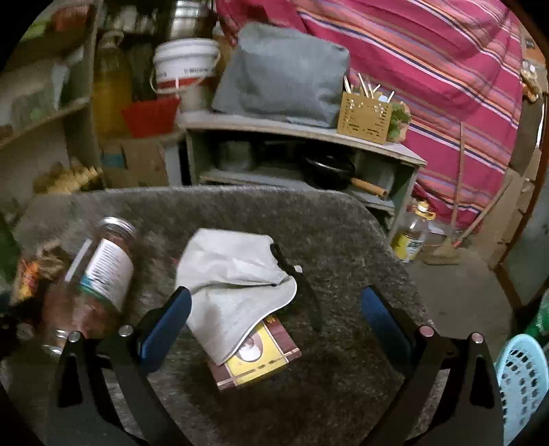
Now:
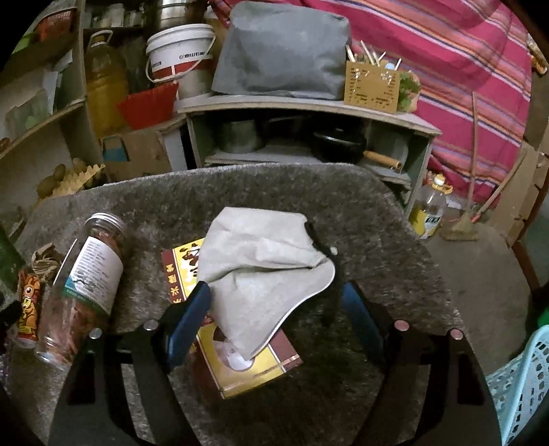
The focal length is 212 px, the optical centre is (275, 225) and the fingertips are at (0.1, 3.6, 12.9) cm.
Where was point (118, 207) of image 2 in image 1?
[124, 214]
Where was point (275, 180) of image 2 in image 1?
[273, 204]
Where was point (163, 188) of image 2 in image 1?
[168, 202]
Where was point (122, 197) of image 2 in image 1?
[128, 205]
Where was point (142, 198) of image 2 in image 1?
[148, 208]
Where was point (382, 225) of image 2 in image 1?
[366, 248]
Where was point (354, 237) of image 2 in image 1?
[342, 257]
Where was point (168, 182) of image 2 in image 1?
[173, 196]
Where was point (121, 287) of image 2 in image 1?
[131, 289]
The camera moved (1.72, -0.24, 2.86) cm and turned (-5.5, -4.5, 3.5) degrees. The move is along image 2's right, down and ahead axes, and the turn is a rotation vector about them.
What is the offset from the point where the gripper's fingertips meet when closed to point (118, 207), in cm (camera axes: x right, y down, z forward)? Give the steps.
Same point in image 1: (124, 214)
Lens distortion: too large to triangulate
Estimated depth ≈ 22.5 cm
Right of the camera ≈ -21.0 cm
Down from the camera ≈ -2.4 cm
From the fingertips = (right, down, depth) - fingertips = (-21.0, -2.4, 22.5) - (0.1, 3.6, 12.9) = (-21.1, -6.0, 9.6) cm
Between the fingers? no
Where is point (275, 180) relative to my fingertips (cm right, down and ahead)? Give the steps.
Same point in image 1: (273, 204)
Lens distortion: small
With the camera's turn undone = (273, 204) rotated by (5.5, 4.5, -3.5) degrees = (288, 183)
Disparity in x = 288 - 275 = 13 px
Pixels from centre = 288 - 275 = 13 px
Depth = (focal length * move right - pixels from centre * move ahead) / disparity = (212 * 1.72 - 13 * 2.86) / 13 = (364.64 - 37.18) / 13 = 327.46 / 13 = 25.2 cm
Right of the camera = (x - centre x) * depth / focal length = (275 - 275) * 25.2 / 212 = 0.0 cm
Down from the camera = (y - centre y) * depth / focal length = (180 - 225) * 25.2 / 212 = -5.3 cm
From the fingertips = (right, down, depth) - fingertips = (0.0, -5.3, 25.2) - (0.1, 3.6, 12.9) = (-0.1, -8.9, 12.3) cm
Between the fingers? no
